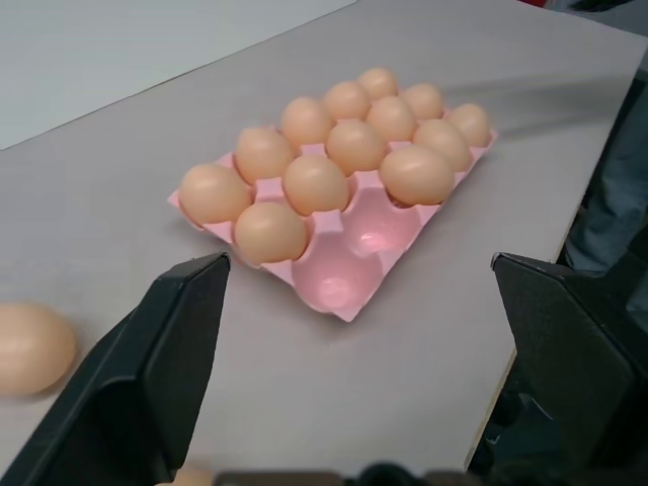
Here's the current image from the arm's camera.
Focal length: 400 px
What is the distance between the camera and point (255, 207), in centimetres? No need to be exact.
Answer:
21 centimetres.
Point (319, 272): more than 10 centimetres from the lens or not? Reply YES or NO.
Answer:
YES.
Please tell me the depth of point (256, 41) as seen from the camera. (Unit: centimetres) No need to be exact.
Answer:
45 centimetres.
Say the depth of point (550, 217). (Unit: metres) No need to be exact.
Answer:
0.28 metres.
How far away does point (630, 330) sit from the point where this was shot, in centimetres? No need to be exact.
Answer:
6 centimetres.
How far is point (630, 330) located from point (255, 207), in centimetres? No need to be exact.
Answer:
18 centimetres.
